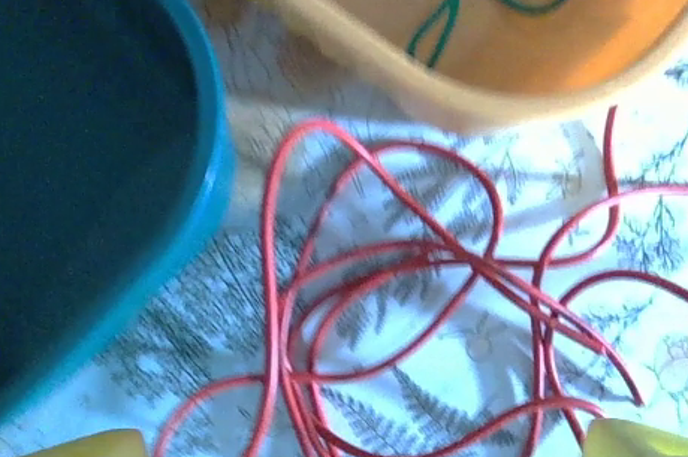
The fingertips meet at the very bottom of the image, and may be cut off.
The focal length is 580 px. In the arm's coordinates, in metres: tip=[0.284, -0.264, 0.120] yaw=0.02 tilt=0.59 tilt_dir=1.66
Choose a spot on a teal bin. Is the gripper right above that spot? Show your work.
Teal bin: at (51, 150)
Spot straight below the gripper: (376, 384)
Gap right in the image ≈ -0.112 m
Gap up in the image ≈ 0.082 m
Image right, in the arm's axes = (cos(yaw), sin(yaw)) = (cos(0.02), sin(0.02)) = (1.000, 0.020)
Image up, in the arm's axes = (-sin(yaw), cos(yaw)) = (-0.020, 1.000)
Move = gap right × image right + gap up × image up = -0.112 × (1.000, 0.020) + 0.082 × (-0.020, 1.000) = (-0.114, 0.080) m
New position = tip + move = (0.284, -0.264) + (-0.114, 0.080) = (0.170, -0.184) m
Length of the move = √((-0.114)² + 0.080²) = 0.139 m
Lined up (within 0.02 m)? 0.139 ≥ 0.02, so no
